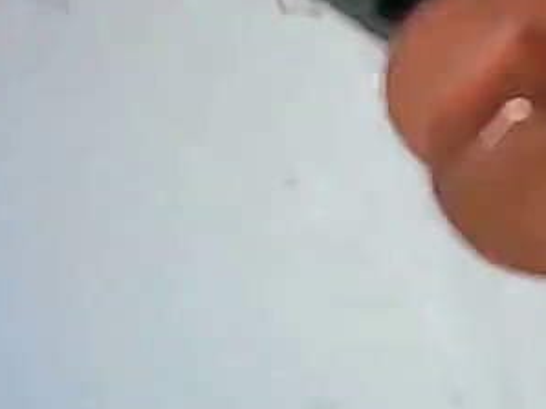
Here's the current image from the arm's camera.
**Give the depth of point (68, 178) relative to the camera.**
0.294m.

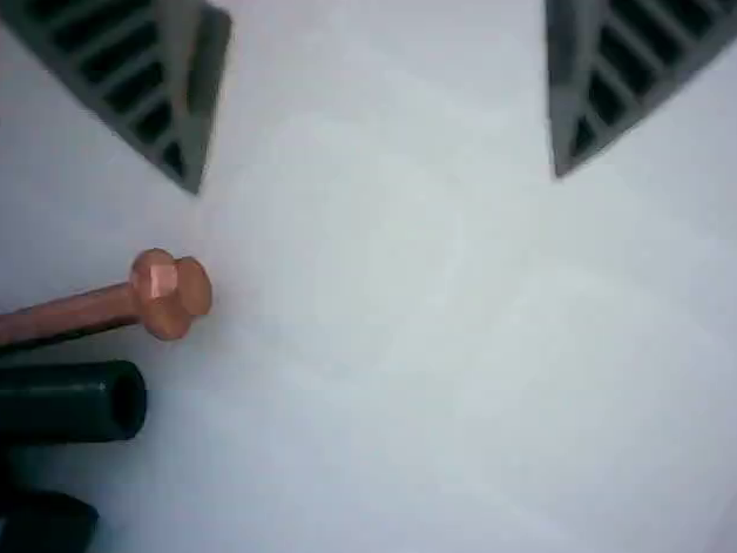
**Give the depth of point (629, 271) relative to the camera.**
0.267m.

